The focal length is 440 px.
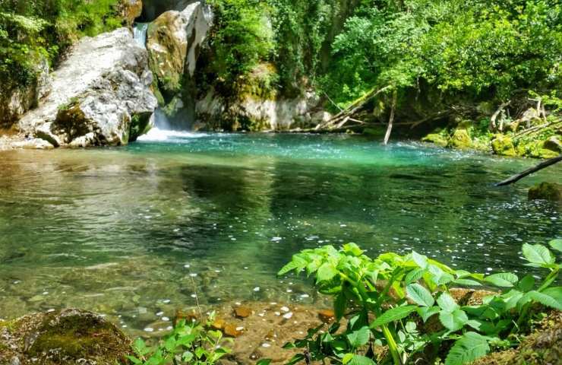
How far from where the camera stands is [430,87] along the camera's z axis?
2430cm

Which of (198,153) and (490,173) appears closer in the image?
(490,173)

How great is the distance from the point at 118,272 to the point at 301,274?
2128 millimetres

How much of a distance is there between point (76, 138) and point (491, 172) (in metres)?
14.6

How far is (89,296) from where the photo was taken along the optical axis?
4387 mm

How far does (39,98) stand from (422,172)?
15.0m

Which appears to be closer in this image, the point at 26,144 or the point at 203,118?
the point at 26,144

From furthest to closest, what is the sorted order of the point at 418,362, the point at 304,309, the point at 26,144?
the point at 26,144 > the point at 304,309 > the point at 418,362

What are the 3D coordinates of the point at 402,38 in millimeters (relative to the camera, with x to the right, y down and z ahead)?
(6477, -7695, 23266)

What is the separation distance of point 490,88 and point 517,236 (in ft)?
62.7

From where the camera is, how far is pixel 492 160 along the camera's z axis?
15.6 metres

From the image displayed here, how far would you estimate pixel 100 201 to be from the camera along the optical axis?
837 centimetres

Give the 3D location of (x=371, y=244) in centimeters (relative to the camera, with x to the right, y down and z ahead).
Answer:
(130, 89, 624)

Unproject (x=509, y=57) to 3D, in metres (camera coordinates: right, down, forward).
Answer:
(9.04, -4.93, 17.19)

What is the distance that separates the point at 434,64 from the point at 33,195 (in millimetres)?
18511

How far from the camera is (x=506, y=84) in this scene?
20.1 meters

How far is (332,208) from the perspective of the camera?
8414 millimetres

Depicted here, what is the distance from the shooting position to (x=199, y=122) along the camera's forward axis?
90.8ft

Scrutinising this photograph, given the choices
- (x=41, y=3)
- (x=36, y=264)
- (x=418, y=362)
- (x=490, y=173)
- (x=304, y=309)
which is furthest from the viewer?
(x=41, y=3)

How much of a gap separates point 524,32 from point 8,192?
1832 centimetres

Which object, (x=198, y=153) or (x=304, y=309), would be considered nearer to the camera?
(x=304, y=309)

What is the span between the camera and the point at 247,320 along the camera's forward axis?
4.05 meters

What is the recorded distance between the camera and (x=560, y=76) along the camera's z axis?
1708 cm
